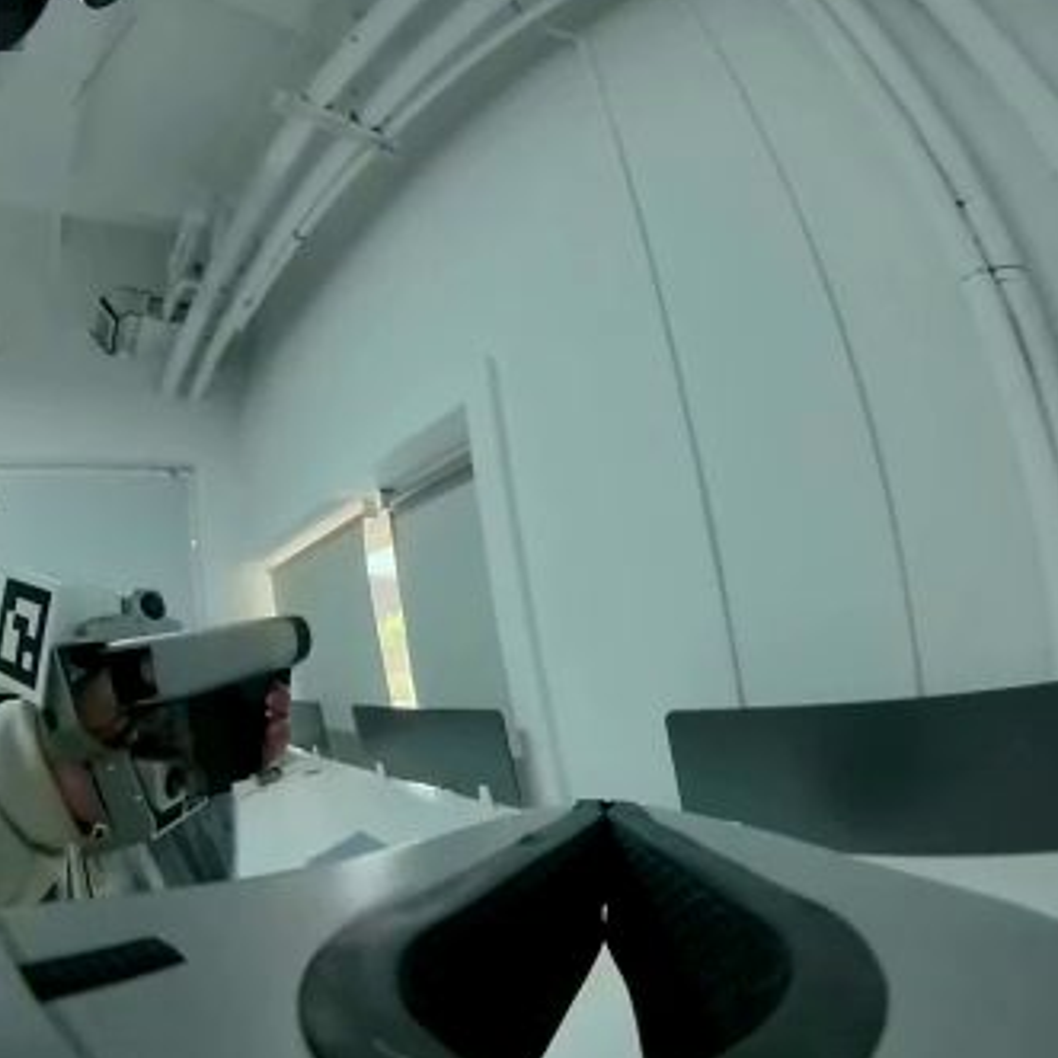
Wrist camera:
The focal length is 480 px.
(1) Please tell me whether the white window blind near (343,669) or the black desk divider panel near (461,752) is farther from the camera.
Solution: the white window blind
